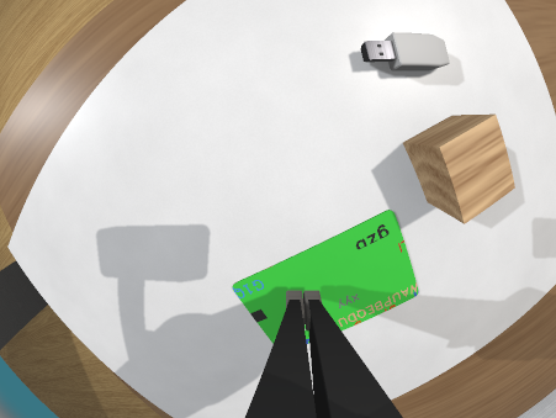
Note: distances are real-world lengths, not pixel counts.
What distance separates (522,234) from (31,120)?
1.006ft

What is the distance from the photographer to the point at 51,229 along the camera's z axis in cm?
12.1

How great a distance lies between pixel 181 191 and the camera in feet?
0.37

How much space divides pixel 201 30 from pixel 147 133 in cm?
5.2

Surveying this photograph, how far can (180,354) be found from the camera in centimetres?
14.2

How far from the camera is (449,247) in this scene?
11.6 cm

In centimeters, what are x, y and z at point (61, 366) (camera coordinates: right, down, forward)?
(-200.2, 138.8, 148.9)

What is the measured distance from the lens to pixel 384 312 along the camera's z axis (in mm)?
127

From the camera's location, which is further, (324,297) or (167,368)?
(167,368)

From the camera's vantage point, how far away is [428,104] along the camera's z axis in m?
0.10

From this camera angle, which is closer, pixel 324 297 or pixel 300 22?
pixel 300 22

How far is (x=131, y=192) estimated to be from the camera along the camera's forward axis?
11.3cm

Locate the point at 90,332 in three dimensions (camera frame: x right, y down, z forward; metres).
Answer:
(-0.139, 0.088, 0.143)

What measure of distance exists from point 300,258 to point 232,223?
0.114ft

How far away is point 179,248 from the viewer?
0.12 metres

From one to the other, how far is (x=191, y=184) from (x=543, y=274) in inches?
9.47

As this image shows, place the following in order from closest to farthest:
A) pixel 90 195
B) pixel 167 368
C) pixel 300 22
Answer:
pixel 300 22, pixel 90 195, pixel 167 368
